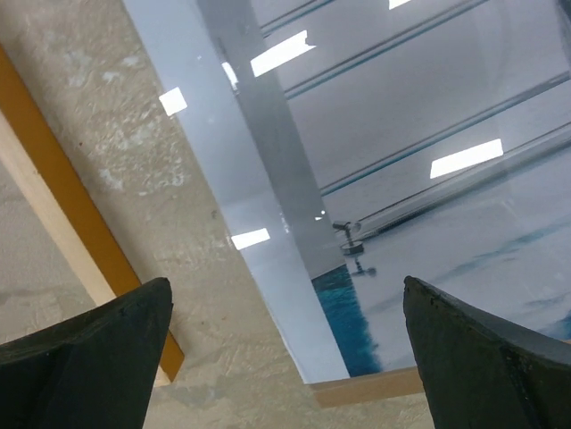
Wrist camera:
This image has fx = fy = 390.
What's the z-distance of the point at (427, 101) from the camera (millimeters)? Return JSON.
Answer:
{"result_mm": 149}
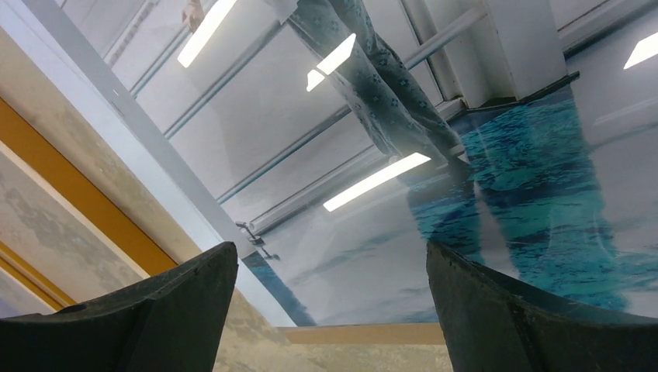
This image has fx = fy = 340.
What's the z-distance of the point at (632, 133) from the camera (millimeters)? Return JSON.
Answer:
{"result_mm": 96}
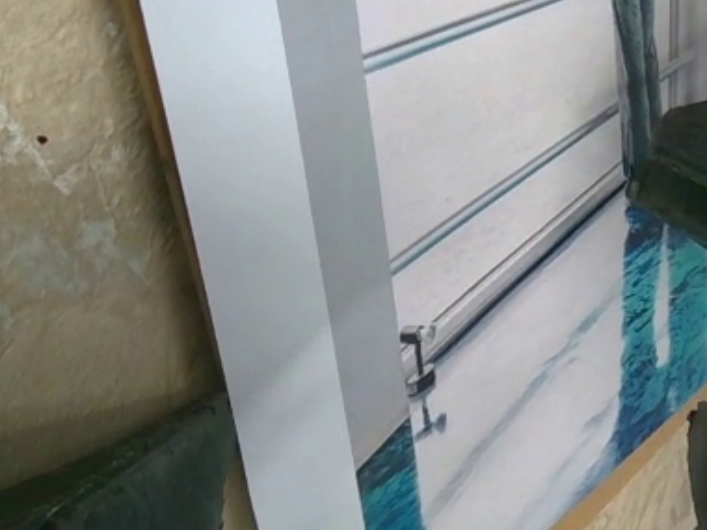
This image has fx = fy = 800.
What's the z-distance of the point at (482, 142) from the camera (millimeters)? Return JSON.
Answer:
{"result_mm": 192}
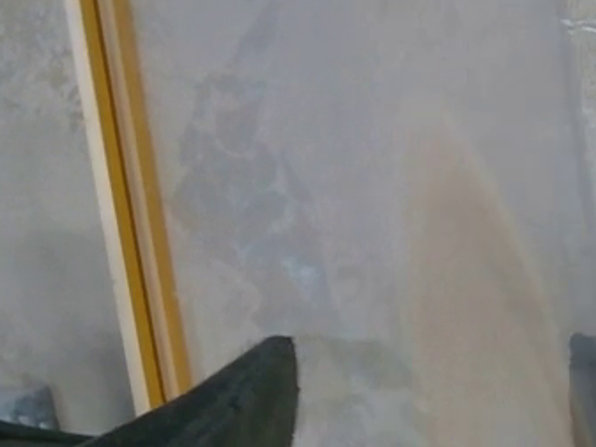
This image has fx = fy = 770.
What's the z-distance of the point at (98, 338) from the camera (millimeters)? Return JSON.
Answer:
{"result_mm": 439}
